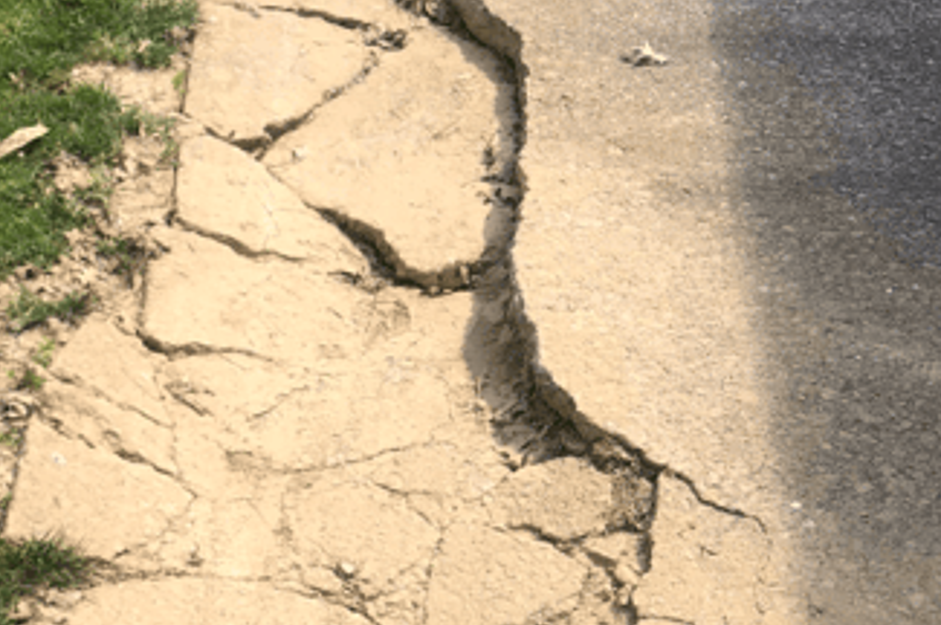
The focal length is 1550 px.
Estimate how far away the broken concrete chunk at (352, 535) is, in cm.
333.0
